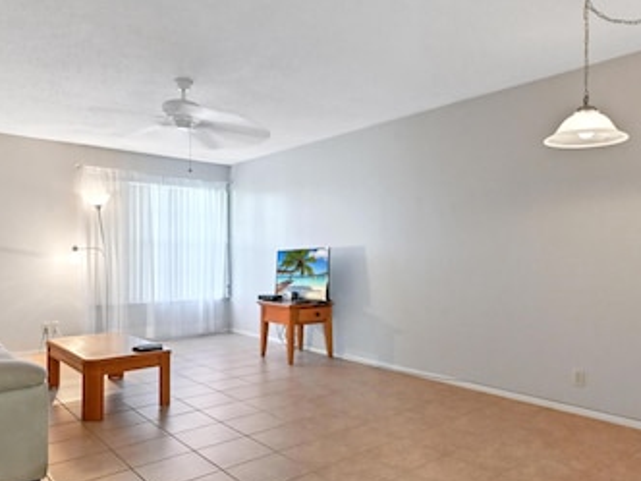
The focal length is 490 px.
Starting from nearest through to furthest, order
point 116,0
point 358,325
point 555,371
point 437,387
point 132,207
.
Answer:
point 116,0 → point 555,371 → point 437,387 → point 358,325 → point 132,207

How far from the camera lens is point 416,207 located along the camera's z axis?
4.73 meters

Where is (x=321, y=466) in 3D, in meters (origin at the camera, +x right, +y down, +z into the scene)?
(0.02, 1.28, 2.74)

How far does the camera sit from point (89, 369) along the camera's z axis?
3609mm

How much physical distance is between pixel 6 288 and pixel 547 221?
583cm

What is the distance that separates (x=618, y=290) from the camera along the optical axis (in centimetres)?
322

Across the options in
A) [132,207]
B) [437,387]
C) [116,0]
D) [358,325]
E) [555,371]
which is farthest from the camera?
[132,207]

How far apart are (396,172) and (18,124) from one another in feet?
13.2

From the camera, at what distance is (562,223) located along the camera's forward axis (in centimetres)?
354

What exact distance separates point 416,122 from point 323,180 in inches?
59.3

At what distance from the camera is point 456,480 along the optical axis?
8.29 ft

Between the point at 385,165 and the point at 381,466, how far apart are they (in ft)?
10.4

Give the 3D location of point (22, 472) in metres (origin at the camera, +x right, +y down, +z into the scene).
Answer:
(-1.47, 1.16, 2.56)

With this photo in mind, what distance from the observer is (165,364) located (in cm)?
394

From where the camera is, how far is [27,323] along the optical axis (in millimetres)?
6046

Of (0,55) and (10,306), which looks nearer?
(0,55)

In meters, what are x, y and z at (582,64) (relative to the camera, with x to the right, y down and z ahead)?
(1.91, -1.27, 3.41)

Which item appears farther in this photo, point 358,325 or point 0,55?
point 358,325

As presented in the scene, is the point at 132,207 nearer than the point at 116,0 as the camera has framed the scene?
No

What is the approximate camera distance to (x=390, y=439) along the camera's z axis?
122 inches

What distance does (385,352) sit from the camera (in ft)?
16.4

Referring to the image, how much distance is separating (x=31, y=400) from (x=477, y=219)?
3380mm

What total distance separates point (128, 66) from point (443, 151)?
8.78ft
